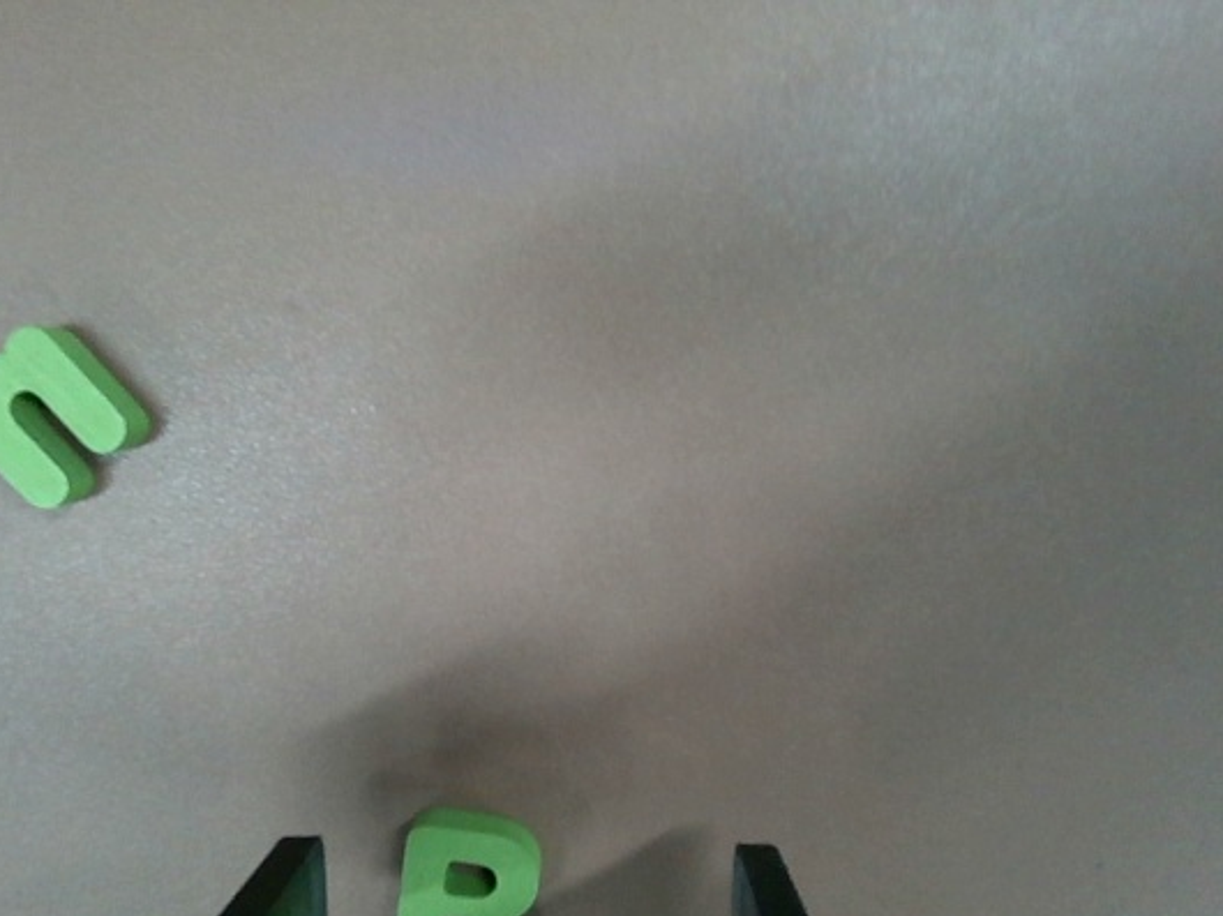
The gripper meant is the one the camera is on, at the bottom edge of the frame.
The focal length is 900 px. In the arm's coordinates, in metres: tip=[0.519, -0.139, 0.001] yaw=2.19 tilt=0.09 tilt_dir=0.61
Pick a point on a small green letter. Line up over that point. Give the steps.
Small green letter: pixel (471, 866)
Spot straight below the gripper: (528, 901)
Offset right in the image ≈ -0.011 m
Offset up in the image ≈ 0.004 m
Image right, in the arm's axes = (cos(yaw), sin(yaw)) = (cos(2.19), sin(2.19)) = (-0.580, 0.814)
Image up, in the arm's axes = (-sin(yaw), cos(yaw)) = (-0.814, -0.580)
Move = offset right × image right + offset up × image up = -0.011 × (-0.580, 0.814) + 0.004 × (-0.814, -0.580) = (0.003, -0.011) m
Goal = tip + move = (0.519, -0.139) + (0.003, -0.011) = (0.522, -0.150) m
Distance to move = √(0.003² + (-0.011)²) = 0.011 m
Already lined up (within 0.02 m)? 0.011 < 0.02, so yes
